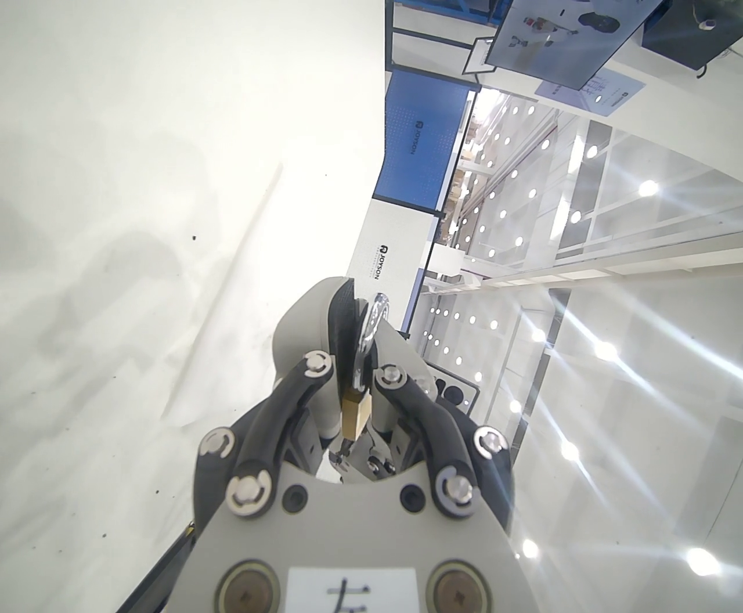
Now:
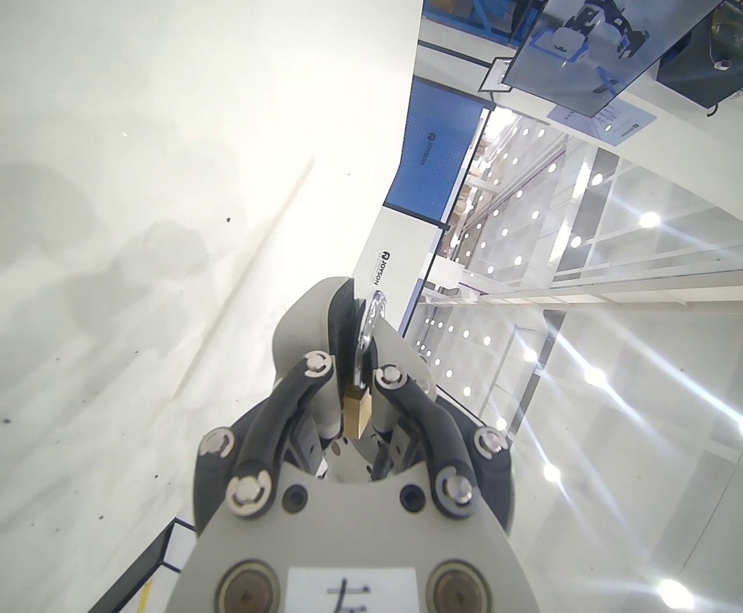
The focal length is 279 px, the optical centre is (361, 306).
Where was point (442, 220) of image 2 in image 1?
[437, 208]
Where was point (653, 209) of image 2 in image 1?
[651, 177]
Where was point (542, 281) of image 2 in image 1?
[544, 260]
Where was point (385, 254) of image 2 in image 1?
[383, 248]
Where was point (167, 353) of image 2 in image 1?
[148, 374]
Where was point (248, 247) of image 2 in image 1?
[221, 261]
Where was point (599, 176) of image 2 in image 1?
[593, 149]
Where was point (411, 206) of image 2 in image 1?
[403, 196]
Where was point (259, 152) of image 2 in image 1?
[217, 167]
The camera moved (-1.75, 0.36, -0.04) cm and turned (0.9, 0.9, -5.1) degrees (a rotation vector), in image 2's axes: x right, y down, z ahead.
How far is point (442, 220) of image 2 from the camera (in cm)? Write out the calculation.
Same point in image 1: (437, 208)
Lens distortion: small
Without the rotation = (437, 208) rotated by (-0.9, -0.9, 5.1) degrees = (440, 220)
Disparity in x = 440 - 442 = -2 px, too small to triangulate
Depth by eye ≈ 296.8 cm
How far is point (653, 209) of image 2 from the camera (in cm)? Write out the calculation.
Same point in image 1: (651, 177)
Lens distortion: too large to triangulate
Depth by eye ≈ 436.7 cm
